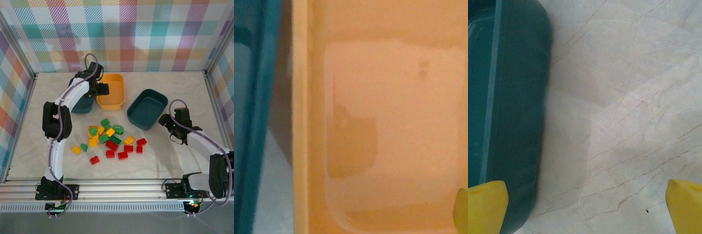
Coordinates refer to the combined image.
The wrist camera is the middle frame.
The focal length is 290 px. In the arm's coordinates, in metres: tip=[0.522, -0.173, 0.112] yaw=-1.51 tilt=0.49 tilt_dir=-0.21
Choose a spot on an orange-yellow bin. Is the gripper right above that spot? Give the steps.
Orange-yellow bin: pixel (407, 66)
Going straight down, the gripper lands at: (313, 158)
Gap right in the image ≈ 0.061 m
Gap up in the image ≈ 0.055 m
Image right, in the arm's axes = (cos(yaw), sin(yaw)) = (cos(-1.51), sin(-1.51)) = (0.061, -0.998)
Image up, in the arm's axes = (-sin(yaw), cos(yaw)) = (0.998, 0.061)
Move = gap right × image right + gap up × image up = 0.061 × (0.061, -0.998) + 0.055 × (0.998, 0.061) = (0.059, -0.058) m
Target = tip + move = (0.522, -0.173) + (0.059, -0.058) = (0.581, -0.231) m
Distance to move = √(0.059² + (-0.058)²) = 0.083 m
Lined up (within 0.02 m)? 0.083 ≥ 0.02, so no
